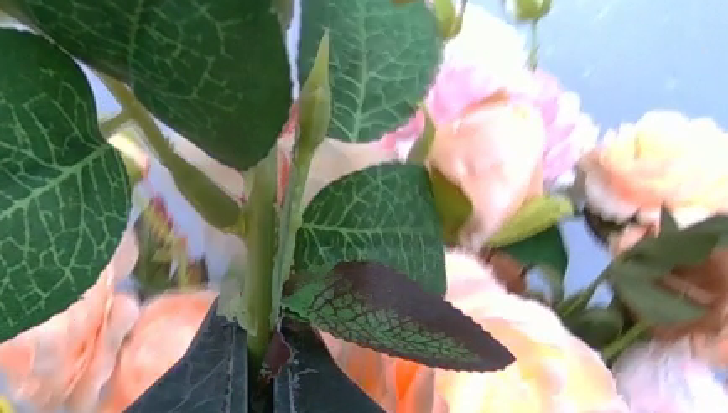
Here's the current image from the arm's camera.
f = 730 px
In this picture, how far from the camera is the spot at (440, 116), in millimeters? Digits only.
297
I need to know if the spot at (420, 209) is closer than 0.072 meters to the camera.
no
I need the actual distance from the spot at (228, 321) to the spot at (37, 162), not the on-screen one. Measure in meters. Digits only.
0.050
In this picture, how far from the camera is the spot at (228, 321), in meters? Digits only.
0.126
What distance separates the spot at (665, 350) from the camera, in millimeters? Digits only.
276
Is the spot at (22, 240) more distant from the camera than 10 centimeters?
no
